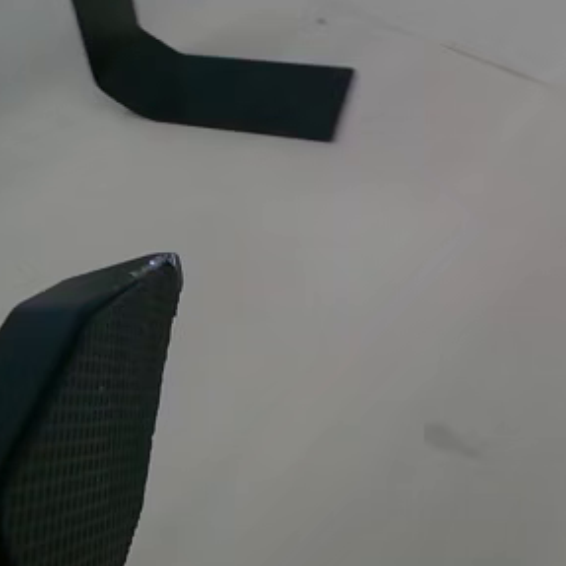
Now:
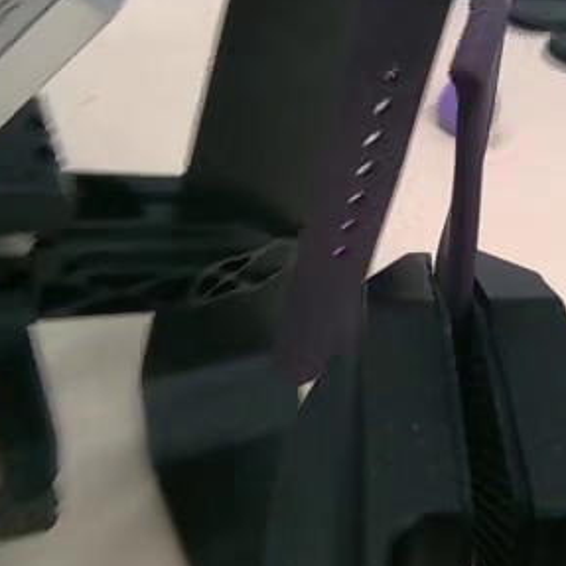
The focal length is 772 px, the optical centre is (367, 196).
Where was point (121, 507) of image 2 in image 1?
[117, 122]
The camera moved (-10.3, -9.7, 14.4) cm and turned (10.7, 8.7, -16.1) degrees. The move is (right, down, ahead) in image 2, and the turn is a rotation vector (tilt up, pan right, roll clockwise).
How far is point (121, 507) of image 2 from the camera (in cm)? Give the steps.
Match in image 1: (117, 122)
Lens distortion: small
Corrected for the turn = (117, 122) rotated by (-10.7, -8.7, 16.1) degrees = (-4, 178)
Disparity in y = 178 − 507 = -329 px
Pixels from centre = 178 − 196 = -18 px
Depth = (focal length × move down − pixels from centre × move ahead) ÷ disparity = (772 × (-9.7) − (-18) × 14.4) ÷ (-329) = (-7488.4 − (-259.2)) ÷ (-329) = -7229.2 ÷ (-329) = 22.0 cm
